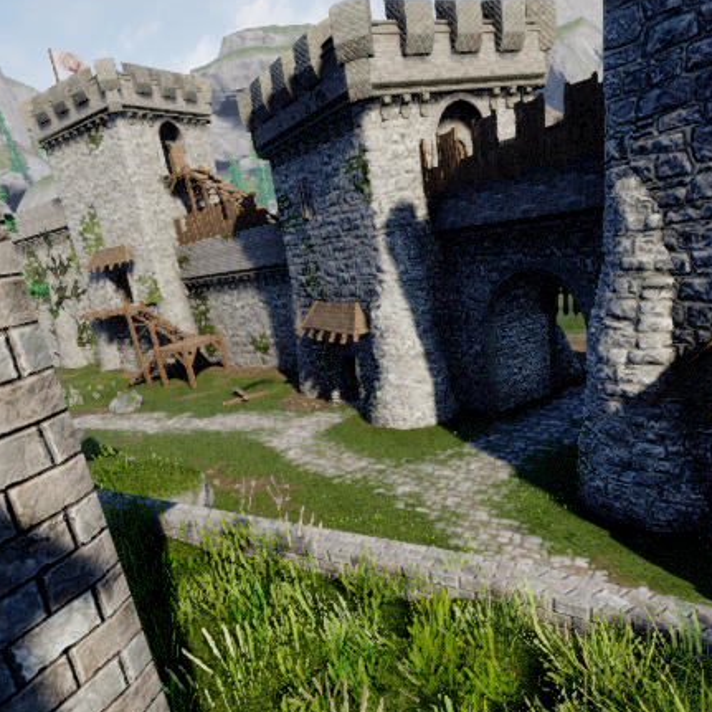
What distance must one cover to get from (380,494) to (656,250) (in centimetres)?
1098

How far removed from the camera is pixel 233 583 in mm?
6266

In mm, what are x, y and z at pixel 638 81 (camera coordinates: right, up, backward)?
(6459, 6279, -13724)

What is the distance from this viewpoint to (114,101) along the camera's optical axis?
38590mm

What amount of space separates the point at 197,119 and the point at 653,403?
44015 millimetres

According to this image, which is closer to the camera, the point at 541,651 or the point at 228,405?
the point at 541,651

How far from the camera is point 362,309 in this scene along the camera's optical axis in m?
26.0

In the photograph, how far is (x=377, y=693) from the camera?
4.72 meters

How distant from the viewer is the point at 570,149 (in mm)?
18309

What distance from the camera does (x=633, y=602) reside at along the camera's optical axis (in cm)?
565

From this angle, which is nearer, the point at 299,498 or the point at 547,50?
the point at 299,498

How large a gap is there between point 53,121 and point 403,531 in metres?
43.4

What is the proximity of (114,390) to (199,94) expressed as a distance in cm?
2614

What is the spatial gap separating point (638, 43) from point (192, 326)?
36.1m

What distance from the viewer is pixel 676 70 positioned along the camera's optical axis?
1303 cm

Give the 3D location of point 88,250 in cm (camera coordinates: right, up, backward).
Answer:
(-2335, 908, -4477)

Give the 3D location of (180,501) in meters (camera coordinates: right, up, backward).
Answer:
(-4.76, -3.95, -13.58)

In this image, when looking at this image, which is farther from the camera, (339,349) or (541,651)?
(339,349)

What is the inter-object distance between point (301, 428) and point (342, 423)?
2.16 metres

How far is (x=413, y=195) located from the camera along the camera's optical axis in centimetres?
2411

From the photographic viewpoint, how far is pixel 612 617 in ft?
18.2

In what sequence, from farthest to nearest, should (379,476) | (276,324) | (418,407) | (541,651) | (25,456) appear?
(276,324) > (418,407) > (379,476) > (541,651) > (25,456)

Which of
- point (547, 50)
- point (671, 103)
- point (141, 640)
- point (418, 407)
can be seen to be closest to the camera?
point (141, 640)
